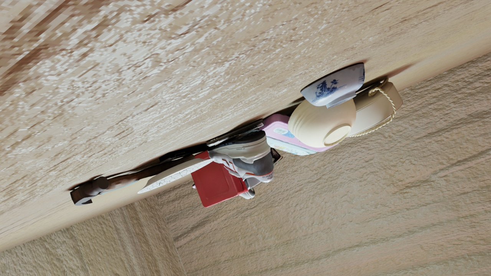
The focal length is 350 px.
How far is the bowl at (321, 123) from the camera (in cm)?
74.0
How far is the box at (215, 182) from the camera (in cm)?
102.3
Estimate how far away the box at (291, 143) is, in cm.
88.2
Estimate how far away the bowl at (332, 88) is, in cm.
60.5
